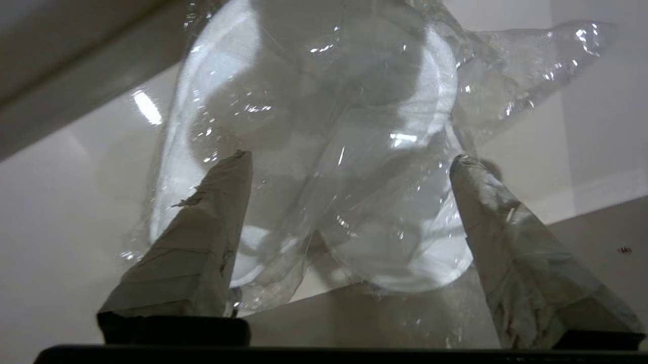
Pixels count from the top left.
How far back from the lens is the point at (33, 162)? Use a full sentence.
The distance between the lens and the point at (33, 162) is 8.8 inches.

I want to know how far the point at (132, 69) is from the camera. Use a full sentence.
The point at (132, 69) sits 7.5 inches from the camera.

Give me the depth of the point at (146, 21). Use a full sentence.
The distance from the camera to the point at (146, 21) is 7.0 inches.

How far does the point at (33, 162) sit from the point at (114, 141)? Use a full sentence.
The straight-line distance between the point at (114, 141) and the point at (33, 162) is 2.5 inches.

